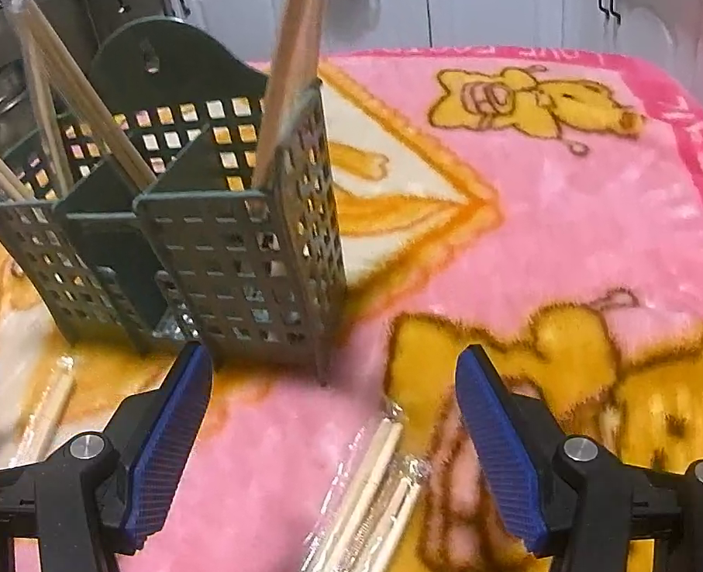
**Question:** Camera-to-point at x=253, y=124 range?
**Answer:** 0.218 meters.

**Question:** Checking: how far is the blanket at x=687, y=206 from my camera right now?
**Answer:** 0.283 meters.

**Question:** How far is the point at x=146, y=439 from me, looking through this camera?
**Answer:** 0.082 meters.

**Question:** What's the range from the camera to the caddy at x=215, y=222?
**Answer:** 0.173 meters.

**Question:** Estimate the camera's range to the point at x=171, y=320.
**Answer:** 0.248 meters.

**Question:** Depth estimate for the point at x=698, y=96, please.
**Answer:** 0.474 meters.

